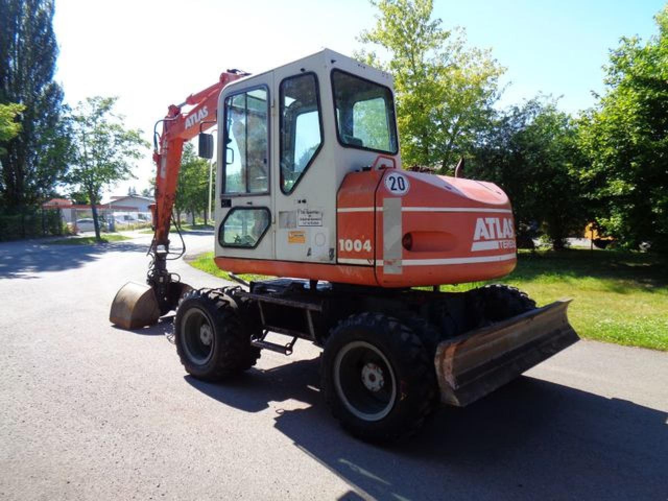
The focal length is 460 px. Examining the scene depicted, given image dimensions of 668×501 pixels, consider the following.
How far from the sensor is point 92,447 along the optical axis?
12.3ft

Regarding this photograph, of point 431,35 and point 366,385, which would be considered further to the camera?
point 431,35

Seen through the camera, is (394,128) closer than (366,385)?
No

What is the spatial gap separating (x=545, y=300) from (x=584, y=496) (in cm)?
696

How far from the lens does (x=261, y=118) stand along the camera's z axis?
16.2ft

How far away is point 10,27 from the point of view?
3459cm

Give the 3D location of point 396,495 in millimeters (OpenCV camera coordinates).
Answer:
(430, 1676, 3129)

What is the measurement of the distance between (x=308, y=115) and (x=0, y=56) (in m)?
40.3

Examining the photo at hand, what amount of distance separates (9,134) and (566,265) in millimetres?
27414

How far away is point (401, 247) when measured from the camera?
12.6 ft

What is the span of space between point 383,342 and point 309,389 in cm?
178

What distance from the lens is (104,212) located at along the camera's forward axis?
5362cm

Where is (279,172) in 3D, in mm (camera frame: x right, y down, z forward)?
(-561, -803, 4707)

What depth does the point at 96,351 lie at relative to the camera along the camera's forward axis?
639 cm

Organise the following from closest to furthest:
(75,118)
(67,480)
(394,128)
(67,480), (394,128), (75,118)

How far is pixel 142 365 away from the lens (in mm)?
5820

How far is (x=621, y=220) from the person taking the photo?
12.0 meters

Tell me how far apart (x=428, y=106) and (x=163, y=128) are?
13645 mm

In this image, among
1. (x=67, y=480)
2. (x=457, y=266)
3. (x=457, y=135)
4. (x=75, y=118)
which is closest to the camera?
(x=67, y=480)

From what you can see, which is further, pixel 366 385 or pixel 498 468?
pixel 366 385

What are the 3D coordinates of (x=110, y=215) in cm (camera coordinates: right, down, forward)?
(-2332, -363, 4781)

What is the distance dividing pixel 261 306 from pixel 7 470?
8.51ft

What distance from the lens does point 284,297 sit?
489 cm
